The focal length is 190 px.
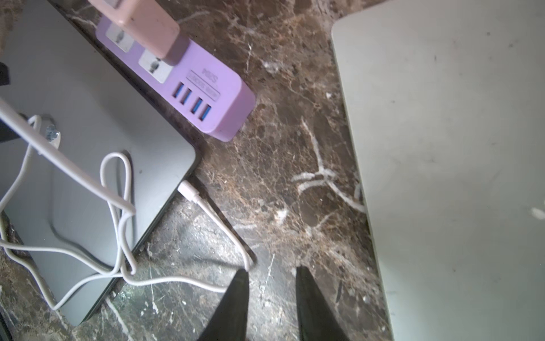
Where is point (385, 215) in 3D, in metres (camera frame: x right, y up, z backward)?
(0.078, -0.029, -0.130)

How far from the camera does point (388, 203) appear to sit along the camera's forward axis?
0.130 m

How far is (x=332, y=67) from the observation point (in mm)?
155

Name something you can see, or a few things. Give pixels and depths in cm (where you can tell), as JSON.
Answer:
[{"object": "silver laptop", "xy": [457, 147], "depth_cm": 12.1}, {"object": "white cable plug", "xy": [188, 188]}]

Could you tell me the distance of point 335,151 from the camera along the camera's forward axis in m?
0.152

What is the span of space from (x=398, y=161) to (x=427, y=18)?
9.2 centimetres

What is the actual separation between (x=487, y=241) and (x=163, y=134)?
0.248 metres

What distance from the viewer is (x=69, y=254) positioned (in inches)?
7.76

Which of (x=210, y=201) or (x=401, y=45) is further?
(x=210, y=201)

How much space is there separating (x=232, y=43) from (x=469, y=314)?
0.255 metres

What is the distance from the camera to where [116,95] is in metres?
0.191

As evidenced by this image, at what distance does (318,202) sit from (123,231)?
0.174 metres

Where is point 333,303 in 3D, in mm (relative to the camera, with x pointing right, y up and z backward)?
(48, -97, -147)

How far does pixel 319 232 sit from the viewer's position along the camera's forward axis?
15.2cm

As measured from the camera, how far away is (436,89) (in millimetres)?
125

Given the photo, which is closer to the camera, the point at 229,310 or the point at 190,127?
the point at 229,310

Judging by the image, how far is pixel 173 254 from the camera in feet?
0.600

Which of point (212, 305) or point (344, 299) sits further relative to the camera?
point (212, 305)
